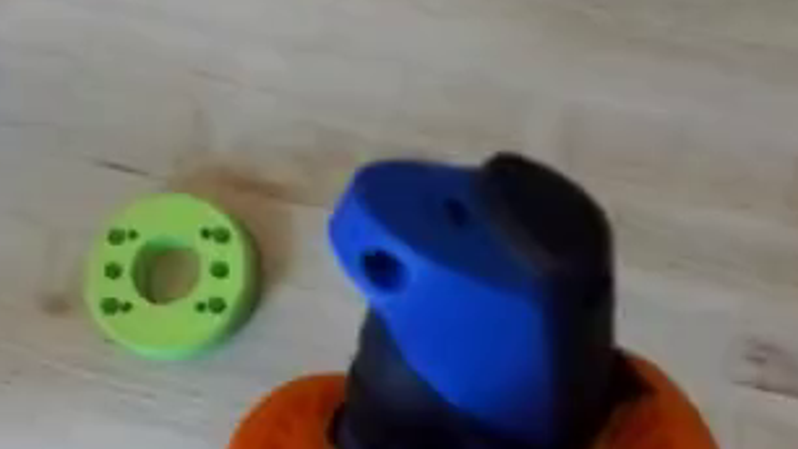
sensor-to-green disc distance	52.8 centimeters
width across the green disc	9.1 centimeters
